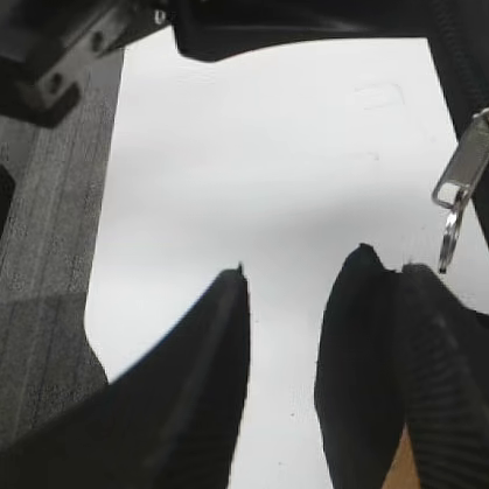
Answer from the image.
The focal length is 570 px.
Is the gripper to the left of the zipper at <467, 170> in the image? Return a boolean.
true
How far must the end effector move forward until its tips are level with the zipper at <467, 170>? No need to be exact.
3 centimeters
